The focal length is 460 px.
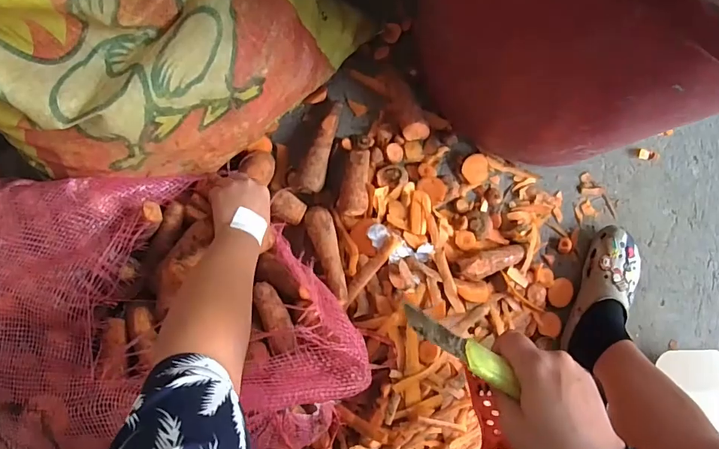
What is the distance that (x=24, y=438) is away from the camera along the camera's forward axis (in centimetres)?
39.4

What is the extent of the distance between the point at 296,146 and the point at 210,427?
0.522 meters

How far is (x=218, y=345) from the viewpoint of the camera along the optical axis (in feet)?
1.028

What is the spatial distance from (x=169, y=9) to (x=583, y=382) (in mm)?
504

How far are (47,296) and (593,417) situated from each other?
525 millimetres

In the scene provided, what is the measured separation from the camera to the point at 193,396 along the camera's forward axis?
245 mm

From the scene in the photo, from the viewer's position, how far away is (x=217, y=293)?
351mm

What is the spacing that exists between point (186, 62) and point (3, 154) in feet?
2.015

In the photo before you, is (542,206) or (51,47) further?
(542,206)

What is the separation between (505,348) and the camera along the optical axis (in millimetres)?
297

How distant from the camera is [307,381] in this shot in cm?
47.0

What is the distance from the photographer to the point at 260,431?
0.507m

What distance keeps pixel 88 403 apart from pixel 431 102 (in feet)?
2.002

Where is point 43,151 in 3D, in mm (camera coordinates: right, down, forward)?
(-378, -104, 462)

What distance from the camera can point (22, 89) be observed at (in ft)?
1.198

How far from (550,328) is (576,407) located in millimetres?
427

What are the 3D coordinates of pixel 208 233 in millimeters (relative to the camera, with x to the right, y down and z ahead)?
(-179, 8, 530)

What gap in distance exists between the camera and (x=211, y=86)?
0.467 metres

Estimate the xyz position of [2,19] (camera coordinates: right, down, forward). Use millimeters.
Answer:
(-350, -228, 331)
